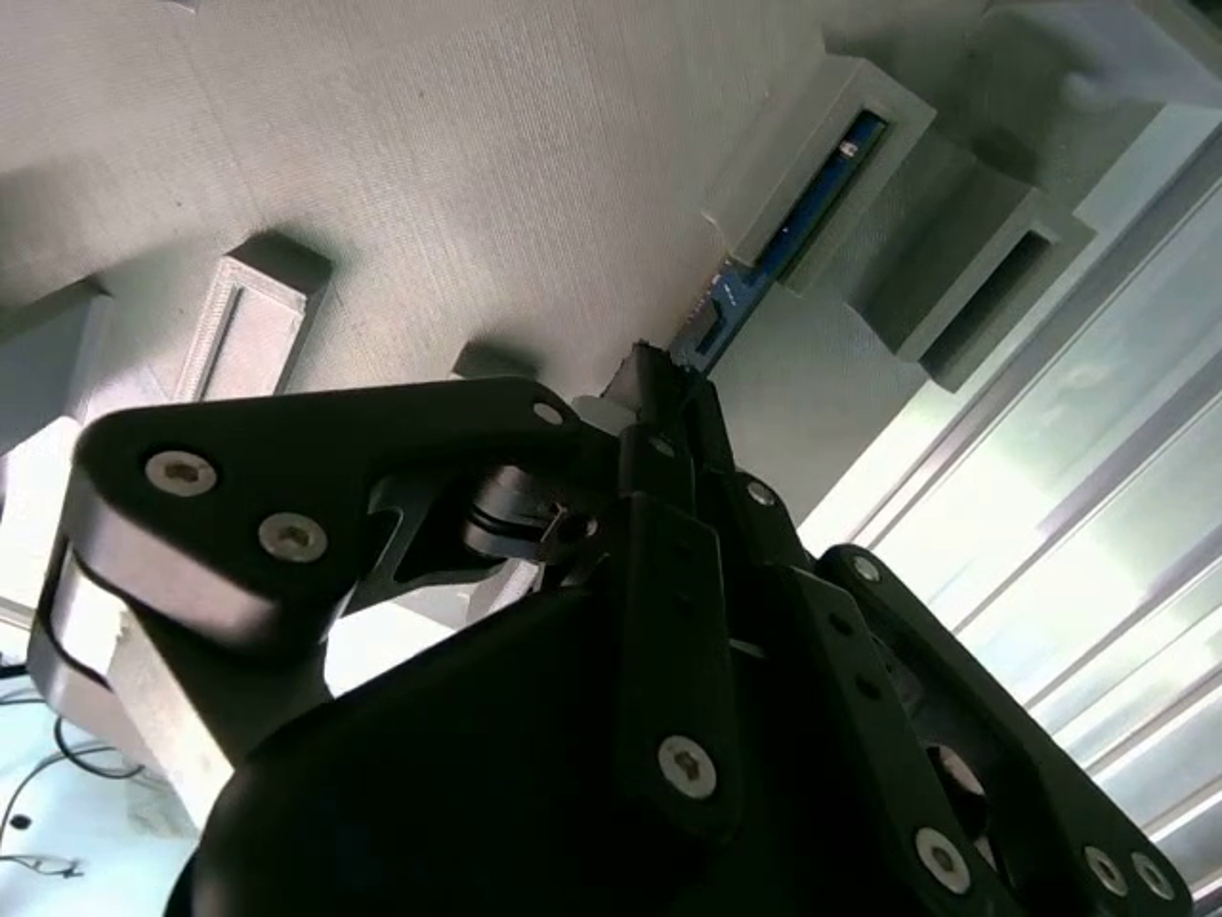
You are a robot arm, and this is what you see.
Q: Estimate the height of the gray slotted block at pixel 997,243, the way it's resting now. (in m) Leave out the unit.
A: 0.026
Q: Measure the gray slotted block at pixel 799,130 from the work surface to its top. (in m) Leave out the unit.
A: 0.025
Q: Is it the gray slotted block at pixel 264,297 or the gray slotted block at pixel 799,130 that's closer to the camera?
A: gray slotted block at pixel 799,130
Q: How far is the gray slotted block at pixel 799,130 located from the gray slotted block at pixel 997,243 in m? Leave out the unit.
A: 0.038
